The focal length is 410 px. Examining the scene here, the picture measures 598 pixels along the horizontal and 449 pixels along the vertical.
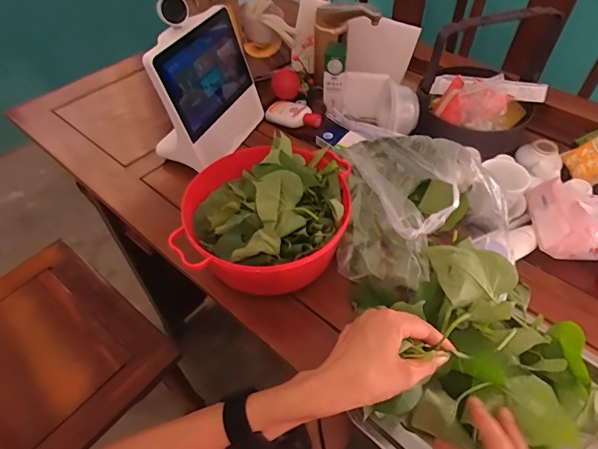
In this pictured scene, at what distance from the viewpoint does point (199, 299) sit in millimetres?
1241

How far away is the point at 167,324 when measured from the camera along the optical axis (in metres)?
1.21

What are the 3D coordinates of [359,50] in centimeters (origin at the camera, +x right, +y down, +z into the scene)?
(12.6, -36.3, 85.4)

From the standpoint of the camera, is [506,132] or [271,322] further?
[506,132]

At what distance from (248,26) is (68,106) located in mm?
415

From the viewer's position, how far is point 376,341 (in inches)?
13.89

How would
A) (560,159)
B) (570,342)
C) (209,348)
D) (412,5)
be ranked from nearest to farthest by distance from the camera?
(570,342) → (560,159) → (209,348) → (412,5)

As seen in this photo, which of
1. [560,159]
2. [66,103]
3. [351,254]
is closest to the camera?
[351,254]

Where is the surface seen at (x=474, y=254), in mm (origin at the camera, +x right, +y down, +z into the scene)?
(216, 38, 505)

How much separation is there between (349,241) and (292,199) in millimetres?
97

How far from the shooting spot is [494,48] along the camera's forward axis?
130.8 cm

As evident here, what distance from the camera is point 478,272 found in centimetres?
49.3

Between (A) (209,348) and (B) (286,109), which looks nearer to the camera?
(B) (286,109)

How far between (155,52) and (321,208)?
32.5cm

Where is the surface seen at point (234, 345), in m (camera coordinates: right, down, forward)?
(-0.200, 0.374, 1.259)

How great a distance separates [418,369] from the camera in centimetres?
35.8

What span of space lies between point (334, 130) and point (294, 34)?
0.25 metres

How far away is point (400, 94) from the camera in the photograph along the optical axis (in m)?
0.73

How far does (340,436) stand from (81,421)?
434 mm

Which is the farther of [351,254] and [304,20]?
[304,20]

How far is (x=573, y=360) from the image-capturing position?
44.3cm

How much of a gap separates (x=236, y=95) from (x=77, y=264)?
1.716ft

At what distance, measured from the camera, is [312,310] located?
52.8 cm
